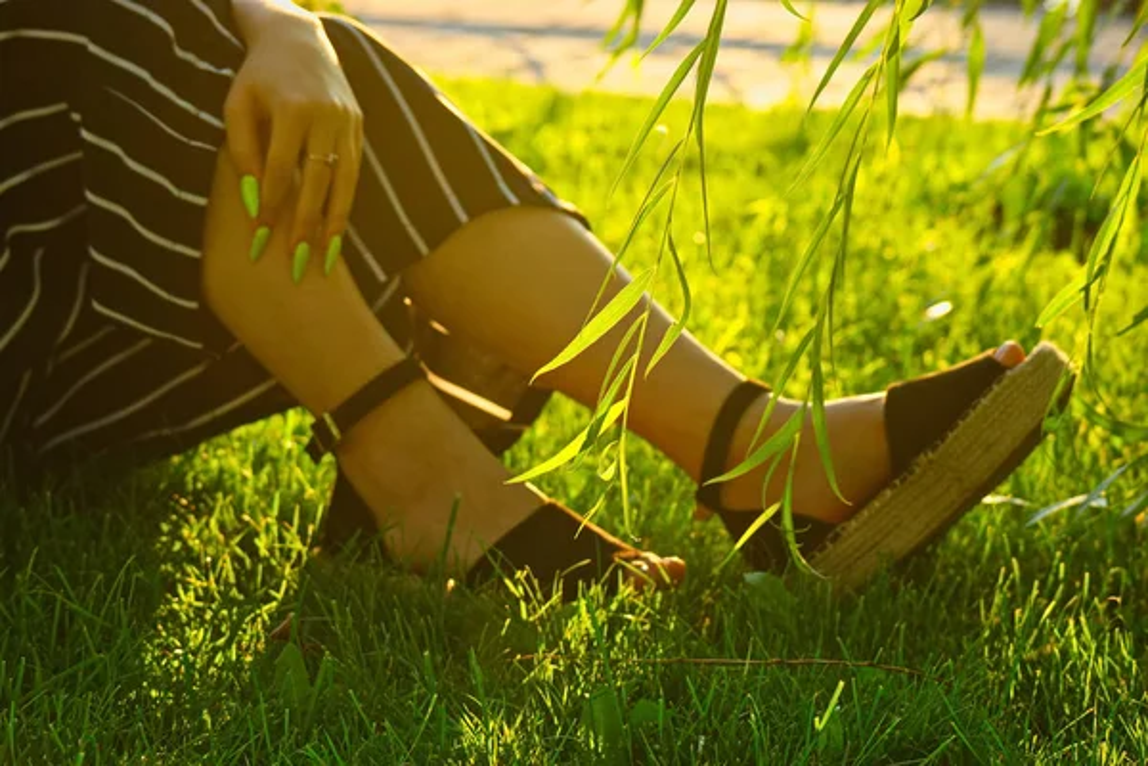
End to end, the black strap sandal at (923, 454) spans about 0.23 metres.
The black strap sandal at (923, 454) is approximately 0.10 metres in width.
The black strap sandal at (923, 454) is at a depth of 1.62 metres.
